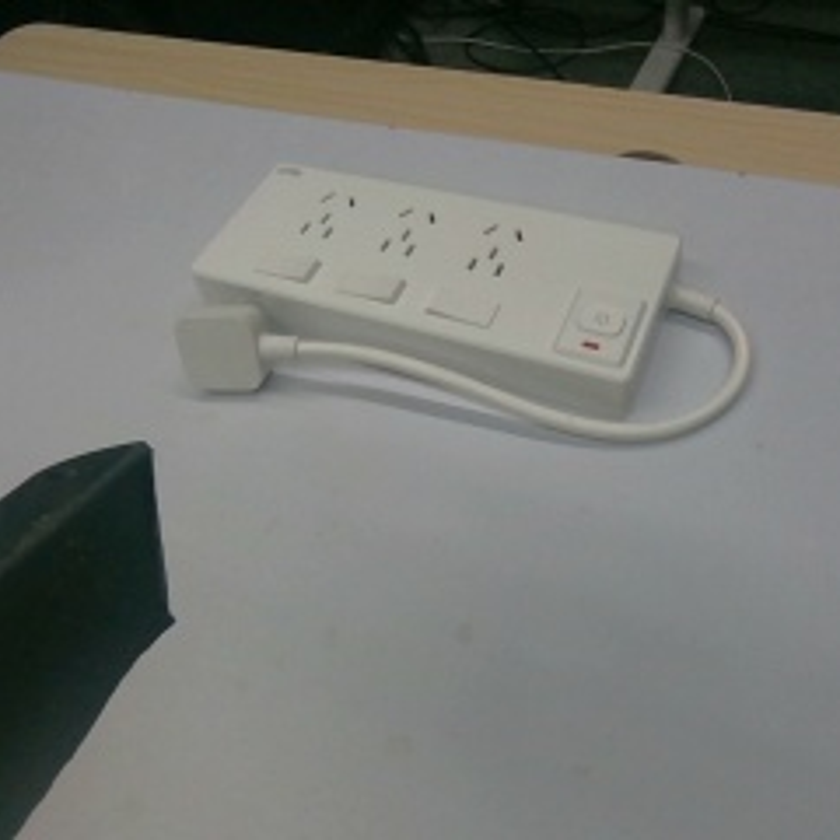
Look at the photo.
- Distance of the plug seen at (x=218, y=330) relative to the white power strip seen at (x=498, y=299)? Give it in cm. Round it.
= 12
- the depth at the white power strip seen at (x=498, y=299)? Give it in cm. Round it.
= 32
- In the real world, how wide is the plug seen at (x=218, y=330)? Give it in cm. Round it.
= 3
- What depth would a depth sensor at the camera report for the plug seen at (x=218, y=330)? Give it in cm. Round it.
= 32
